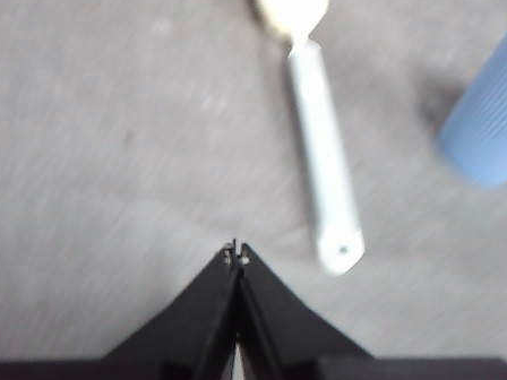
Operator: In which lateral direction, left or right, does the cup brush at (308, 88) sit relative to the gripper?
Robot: Right
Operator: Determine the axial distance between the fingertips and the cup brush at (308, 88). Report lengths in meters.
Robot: 0.201 m
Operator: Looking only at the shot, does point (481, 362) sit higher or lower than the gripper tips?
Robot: Lower
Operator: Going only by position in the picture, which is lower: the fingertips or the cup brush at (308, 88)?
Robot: The fingertips
